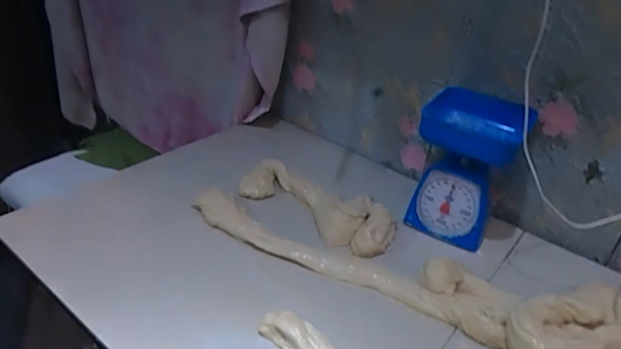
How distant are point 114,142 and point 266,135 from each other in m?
0.878

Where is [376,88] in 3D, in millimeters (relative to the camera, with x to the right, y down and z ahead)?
(122, -160, 883)

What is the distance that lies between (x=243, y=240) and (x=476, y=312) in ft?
1.135

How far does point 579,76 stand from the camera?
2.200 feet

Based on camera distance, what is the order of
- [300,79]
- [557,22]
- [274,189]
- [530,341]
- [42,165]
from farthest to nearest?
[42,165] > [300,79] > [274,189] > [557,22] > [530,341]

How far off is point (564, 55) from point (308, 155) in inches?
19.67

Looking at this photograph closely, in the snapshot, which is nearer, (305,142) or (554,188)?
(554,188)

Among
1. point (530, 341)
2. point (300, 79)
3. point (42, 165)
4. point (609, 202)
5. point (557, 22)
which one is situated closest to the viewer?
point (530, 341)

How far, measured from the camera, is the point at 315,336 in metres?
0.558

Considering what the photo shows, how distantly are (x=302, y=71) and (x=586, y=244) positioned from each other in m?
0.590

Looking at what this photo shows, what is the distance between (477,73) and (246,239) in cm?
44.3

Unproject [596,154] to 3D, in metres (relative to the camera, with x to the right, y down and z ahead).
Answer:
(0.424, -0.030, 0.704)

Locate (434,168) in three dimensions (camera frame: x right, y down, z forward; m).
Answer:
(0.195, -0.009, 0.751)

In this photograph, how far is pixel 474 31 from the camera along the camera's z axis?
28.36 inches

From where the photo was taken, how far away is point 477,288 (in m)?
0.641

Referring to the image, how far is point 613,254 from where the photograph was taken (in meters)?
0.753

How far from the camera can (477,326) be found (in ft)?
1.977

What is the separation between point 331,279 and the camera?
0.672 metres

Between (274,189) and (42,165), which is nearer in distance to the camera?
(274,189)

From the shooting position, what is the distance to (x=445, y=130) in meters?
0.671

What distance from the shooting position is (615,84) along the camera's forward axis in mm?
650

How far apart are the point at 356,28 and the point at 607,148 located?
0.448 m

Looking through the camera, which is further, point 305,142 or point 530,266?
point 305,142
